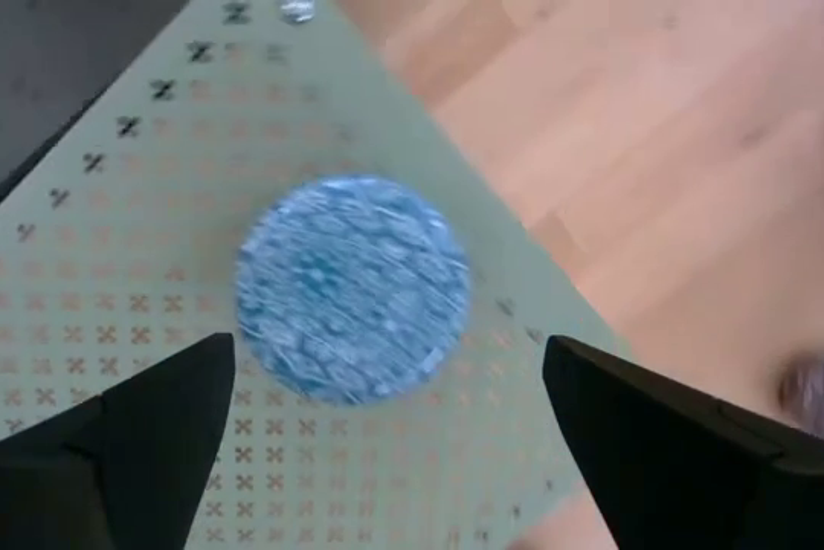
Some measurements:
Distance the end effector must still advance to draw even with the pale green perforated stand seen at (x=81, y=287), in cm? 5.5 centimeters
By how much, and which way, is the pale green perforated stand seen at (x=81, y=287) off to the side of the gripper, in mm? 99 millimeters to the left
